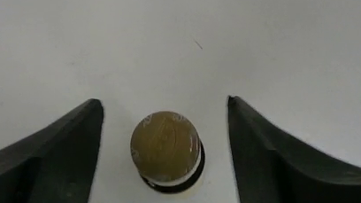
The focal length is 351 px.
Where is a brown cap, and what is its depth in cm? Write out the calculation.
Position in the image: (167, 146)
Edge pixels: (136, 165), (199, 139)
Span in the image = sqrt((199 - 136)^2 + (165 - 139)^2) = 68 px
Real span: about 2.6 cm
Depth = focal length * real span / span in the image = 351 * 2.6 / 68 = 13.4 cm
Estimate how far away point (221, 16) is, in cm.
31.8
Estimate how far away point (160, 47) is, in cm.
31.0
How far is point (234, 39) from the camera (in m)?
0.310
